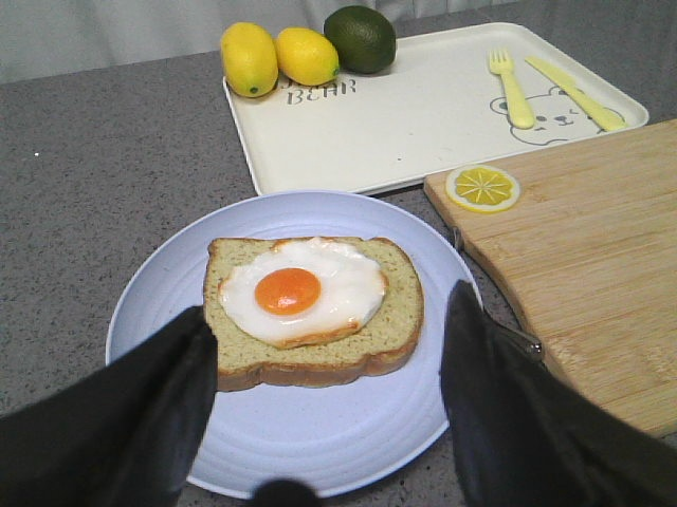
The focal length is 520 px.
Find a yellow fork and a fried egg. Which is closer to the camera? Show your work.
Yellow fork: at (501, 66), depth ≈ 58.6 cm
Fried egg: at (309, 290), depth ≈ 31.8 cm
Depths: 31.8 < 58.6
Closer: fried egg
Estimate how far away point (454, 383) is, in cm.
10.7
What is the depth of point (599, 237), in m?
0.37
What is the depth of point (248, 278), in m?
0.33
